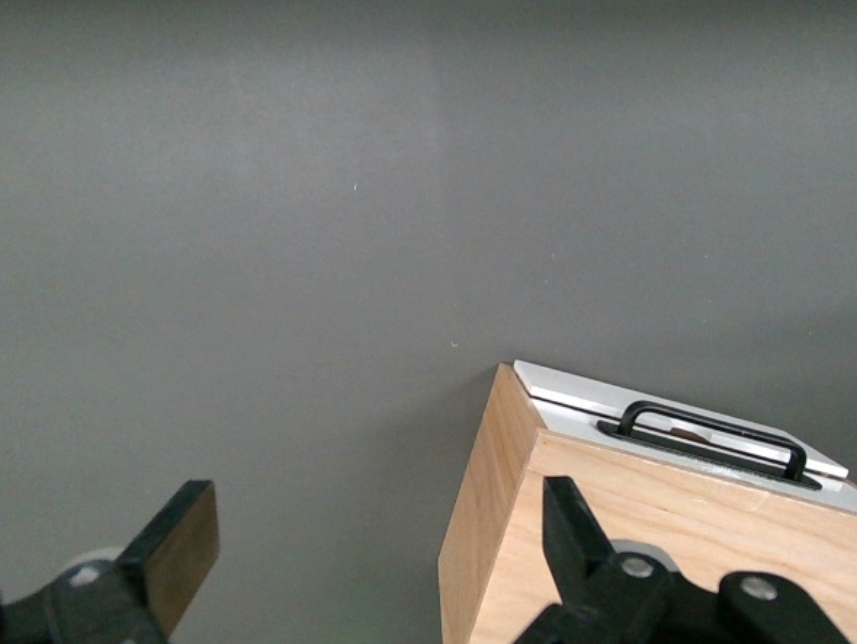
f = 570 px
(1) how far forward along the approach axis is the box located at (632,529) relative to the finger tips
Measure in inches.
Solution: Approx. 10.4 in.
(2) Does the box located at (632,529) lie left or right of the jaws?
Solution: Right.
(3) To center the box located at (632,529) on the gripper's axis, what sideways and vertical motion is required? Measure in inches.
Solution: 7.1 in to the right, then 5.5 in down.
